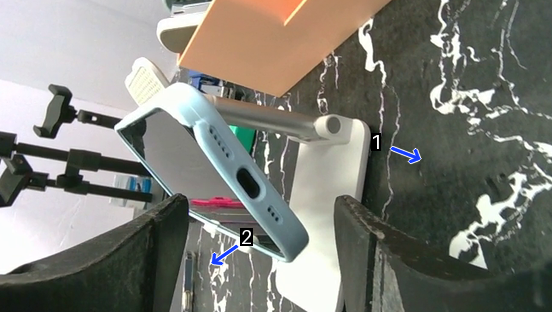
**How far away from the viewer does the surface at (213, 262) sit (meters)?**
Roughly 0.368 m

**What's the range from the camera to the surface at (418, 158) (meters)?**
Roughly 0.171 m

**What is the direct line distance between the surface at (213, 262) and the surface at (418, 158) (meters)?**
Roughly 0.258 m

